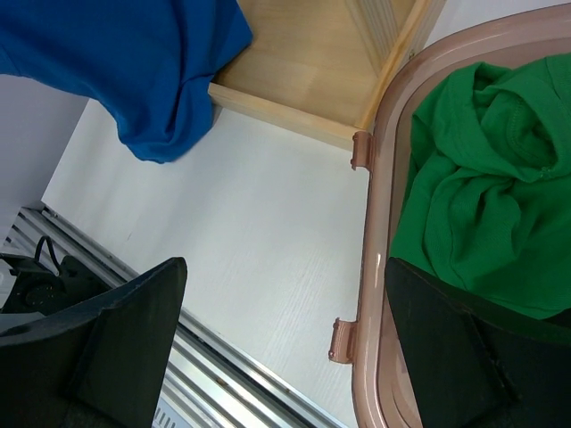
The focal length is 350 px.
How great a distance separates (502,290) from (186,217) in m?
0.438

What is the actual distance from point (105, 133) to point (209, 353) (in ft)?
1.544

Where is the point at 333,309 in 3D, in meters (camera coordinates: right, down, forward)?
(0.054, 0.112, 0.427)

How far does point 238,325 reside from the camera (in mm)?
476

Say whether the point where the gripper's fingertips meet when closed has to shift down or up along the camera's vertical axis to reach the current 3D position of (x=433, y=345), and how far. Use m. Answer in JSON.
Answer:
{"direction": "down", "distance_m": 0.018}

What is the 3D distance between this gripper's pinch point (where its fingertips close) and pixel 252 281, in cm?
34.2

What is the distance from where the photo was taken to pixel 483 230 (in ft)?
0.860

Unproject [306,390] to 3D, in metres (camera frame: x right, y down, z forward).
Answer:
(0.021, 0.210, 0.421)

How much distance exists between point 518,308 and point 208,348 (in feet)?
1.276

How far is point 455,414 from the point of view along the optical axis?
8.8cm

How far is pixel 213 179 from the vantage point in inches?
21.35

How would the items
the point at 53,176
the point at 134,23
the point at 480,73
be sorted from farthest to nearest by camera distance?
the point at 53,176
the point at 134,23
the point at 480,73

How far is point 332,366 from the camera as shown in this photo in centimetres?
41.4

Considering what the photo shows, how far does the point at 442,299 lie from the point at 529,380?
3.4cm

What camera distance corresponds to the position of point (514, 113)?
0.295m

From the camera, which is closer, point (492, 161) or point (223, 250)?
point (492, 161)

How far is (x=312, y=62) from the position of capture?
0.504 meters

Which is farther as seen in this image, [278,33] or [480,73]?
[278,33]

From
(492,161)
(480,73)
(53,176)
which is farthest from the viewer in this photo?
(53,176)

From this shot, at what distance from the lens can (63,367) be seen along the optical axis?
0.068 m

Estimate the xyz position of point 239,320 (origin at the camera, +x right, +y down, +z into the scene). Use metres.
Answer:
(-0.068, 0.140, 0.477)

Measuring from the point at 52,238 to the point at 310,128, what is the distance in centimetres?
56.5

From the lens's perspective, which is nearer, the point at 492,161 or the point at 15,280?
the point at 492,161

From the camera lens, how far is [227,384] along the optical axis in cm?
46.4

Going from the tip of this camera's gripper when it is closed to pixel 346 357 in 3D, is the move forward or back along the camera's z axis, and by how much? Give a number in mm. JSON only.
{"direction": "forward", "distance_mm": 148}

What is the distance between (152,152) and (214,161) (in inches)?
4.10

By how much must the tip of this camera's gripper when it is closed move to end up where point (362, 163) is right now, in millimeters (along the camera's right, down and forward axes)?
(70, -70, 176)
